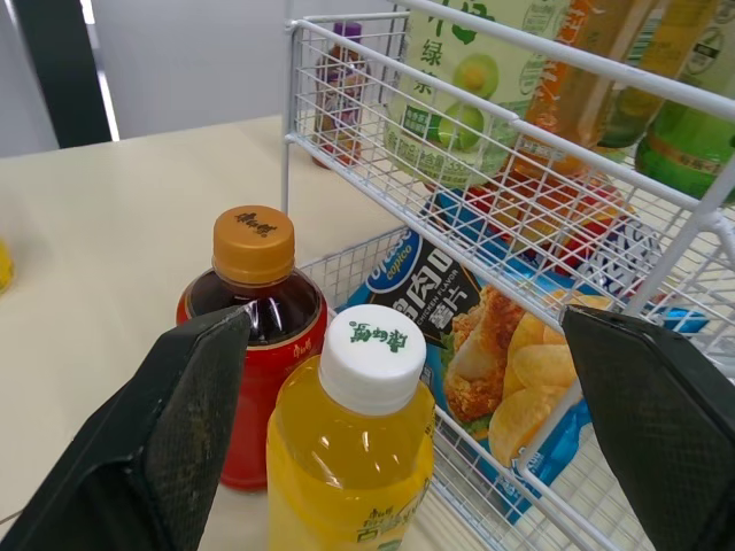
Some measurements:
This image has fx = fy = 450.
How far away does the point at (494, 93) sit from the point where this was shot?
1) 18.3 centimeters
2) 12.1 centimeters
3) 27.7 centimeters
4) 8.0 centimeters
1
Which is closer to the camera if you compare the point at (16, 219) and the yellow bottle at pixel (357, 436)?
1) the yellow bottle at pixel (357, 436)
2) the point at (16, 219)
1
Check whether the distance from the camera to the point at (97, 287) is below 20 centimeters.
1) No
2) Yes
1
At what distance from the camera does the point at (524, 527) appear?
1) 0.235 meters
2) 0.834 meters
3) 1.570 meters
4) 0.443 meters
1
